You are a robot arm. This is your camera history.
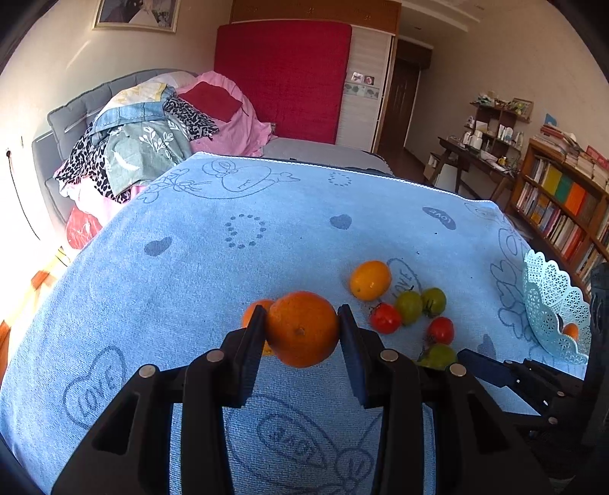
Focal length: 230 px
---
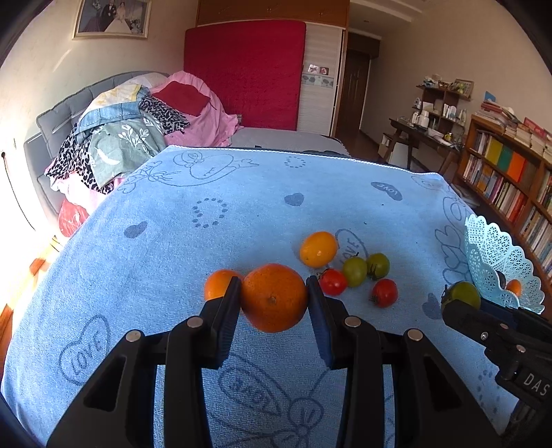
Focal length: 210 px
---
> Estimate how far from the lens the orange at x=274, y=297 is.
It's roughly 0.10 m from the lens.
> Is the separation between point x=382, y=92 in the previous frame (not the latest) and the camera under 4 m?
Yes
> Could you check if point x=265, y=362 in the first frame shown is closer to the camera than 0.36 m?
Yes
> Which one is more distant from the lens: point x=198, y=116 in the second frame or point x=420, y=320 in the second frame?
Point x=198, y=116 in the second frame, it's more distant.
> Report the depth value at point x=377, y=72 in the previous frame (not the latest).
It's about 2.43 m away.
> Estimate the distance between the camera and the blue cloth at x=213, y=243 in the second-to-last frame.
I'd estimate 0.25 m.
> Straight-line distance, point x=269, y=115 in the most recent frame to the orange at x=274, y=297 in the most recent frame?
Around 3.06 m.
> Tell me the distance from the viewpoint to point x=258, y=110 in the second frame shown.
Depth: 2.67 m.
